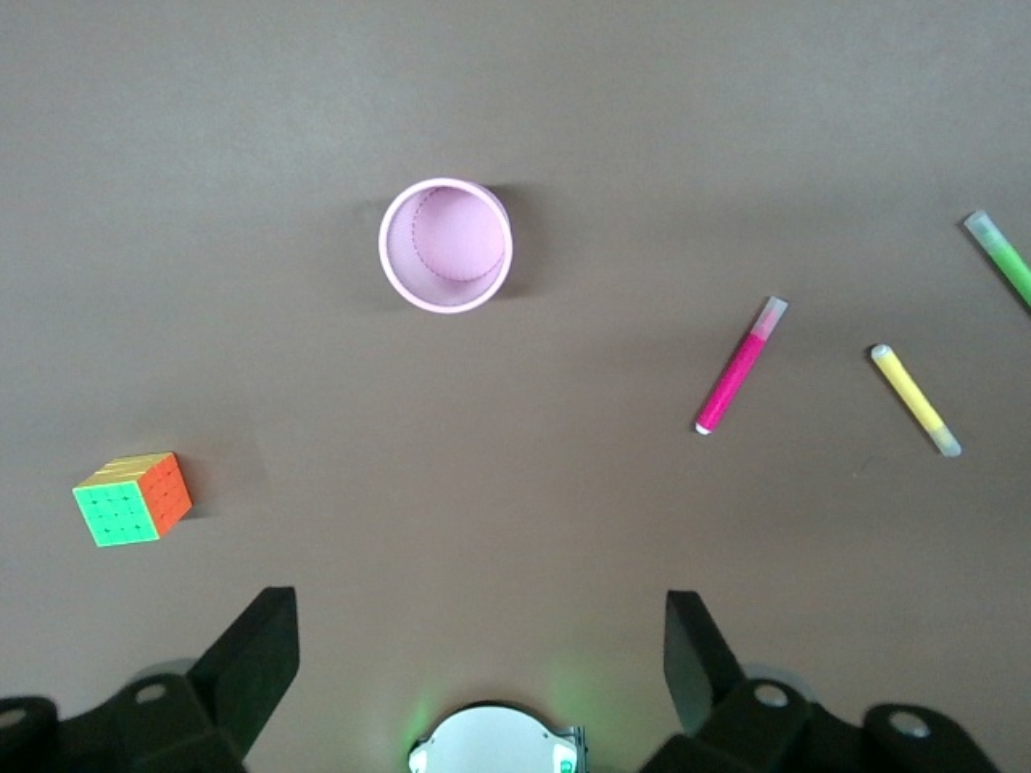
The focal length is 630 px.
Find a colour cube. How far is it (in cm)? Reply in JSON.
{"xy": [134, 498], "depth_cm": 53.8}
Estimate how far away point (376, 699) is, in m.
0.685
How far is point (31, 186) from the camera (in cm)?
50.6
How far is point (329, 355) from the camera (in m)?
0.550
